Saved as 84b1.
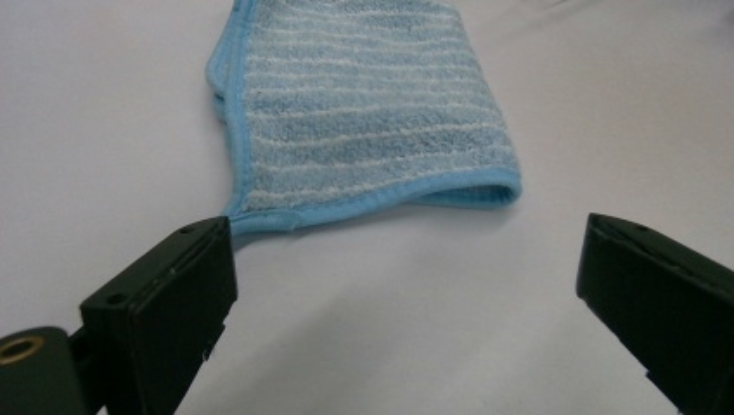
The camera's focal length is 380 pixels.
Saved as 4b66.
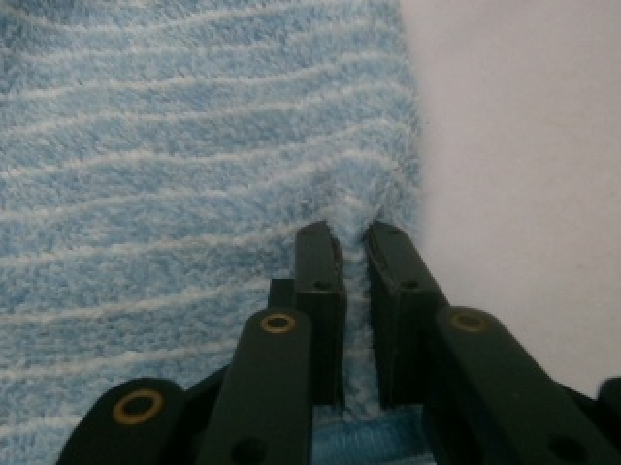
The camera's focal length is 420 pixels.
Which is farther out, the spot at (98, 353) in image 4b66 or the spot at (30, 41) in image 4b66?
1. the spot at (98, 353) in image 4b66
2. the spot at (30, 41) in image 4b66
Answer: 2
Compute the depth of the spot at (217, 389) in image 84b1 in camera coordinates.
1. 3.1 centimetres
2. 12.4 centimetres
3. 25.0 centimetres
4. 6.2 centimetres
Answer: 2
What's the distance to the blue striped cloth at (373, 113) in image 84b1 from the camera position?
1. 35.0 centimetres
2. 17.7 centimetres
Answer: 2
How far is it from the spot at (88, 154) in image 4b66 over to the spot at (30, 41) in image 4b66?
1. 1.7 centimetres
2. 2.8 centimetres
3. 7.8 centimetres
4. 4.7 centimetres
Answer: 4
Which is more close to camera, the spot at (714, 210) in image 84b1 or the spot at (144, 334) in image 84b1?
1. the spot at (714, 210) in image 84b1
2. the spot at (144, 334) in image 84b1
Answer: 2
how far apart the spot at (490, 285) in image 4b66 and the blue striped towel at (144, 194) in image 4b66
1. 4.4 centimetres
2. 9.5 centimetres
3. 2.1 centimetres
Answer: 2
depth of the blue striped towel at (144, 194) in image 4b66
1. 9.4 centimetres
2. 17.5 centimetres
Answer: 1
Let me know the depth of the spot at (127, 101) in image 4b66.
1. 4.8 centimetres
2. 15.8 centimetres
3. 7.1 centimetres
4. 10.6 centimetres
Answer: 4
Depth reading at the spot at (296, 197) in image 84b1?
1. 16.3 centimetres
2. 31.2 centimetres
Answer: 1
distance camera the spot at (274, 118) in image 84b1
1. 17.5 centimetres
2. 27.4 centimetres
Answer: 1
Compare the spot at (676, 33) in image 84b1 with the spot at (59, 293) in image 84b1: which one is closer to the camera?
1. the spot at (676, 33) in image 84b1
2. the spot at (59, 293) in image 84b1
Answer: 2
